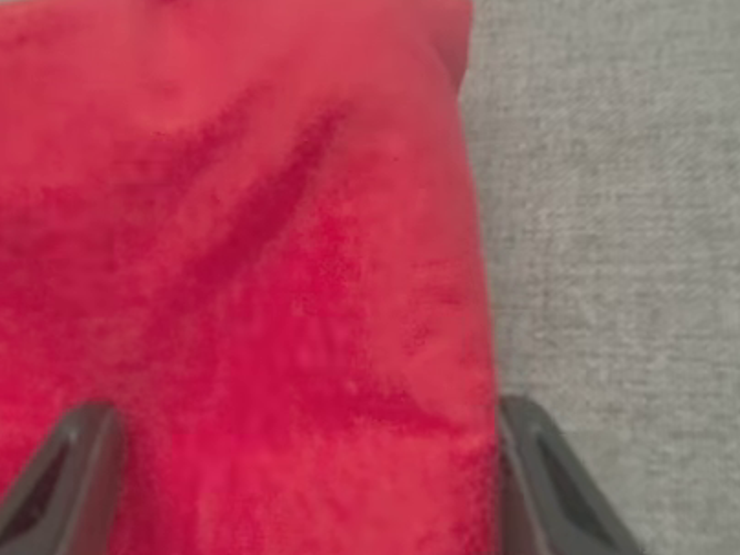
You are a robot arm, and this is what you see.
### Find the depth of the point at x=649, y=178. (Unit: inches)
4.7 inches

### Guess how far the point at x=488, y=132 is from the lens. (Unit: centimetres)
13.0 centimetres

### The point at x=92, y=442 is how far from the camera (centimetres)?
9.6 centimetres

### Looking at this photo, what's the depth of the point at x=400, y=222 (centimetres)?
10.4 centimetres

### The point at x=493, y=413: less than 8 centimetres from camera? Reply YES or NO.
NO

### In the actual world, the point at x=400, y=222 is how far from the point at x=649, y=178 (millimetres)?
35 millimetres

